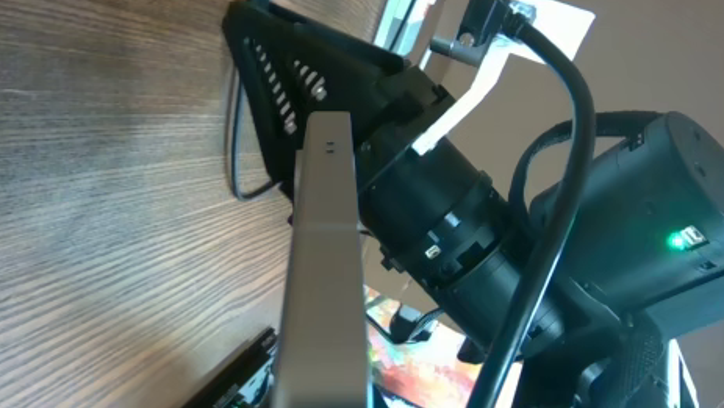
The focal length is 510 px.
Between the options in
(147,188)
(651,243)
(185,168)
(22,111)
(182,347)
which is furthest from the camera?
(182,347)

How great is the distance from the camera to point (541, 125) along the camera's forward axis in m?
0.84

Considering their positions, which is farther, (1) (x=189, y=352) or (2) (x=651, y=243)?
(1) (x=189, y=352)

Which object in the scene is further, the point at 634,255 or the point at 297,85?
the point at 297,85

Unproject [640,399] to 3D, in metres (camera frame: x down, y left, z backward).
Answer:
(0.080, -0.114, -0.212)

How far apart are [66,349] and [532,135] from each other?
0.77m

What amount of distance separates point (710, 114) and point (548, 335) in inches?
28.70

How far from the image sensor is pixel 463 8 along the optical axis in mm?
190

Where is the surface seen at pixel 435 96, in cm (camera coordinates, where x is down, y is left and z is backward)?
(-4.6, -3.1, -22.5)

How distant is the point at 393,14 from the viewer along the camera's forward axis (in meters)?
0.43

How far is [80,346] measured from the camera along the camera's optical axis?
246 millimetres

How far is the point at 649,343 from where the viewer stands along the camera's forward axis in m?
0.20

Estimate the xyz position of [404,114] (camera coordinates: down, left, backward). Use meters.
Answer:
(-0.035, -0.016, -0.206)

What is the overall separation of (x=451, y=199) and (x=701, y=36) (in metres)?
0.74

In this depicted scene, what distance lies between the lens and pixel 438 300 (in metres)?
0.23

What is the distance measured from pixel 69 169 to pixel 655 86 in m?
0.83

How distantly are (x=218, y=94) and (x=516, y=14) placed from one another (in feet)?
0.48

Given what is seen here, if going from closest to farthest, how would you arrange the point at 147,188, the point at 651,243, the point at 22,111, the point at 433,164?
1. the point at 22,111
2. the point at 651,243
3. the point at 433,164
4. the point at 147,188

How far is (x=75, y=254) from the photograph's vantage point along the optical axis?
21.1 centimetres

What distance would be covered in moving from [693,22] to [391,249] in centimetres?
75.5

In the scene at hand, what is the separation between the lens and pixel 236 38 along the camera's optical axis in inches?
9.02

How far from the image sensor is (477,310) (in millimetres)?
217
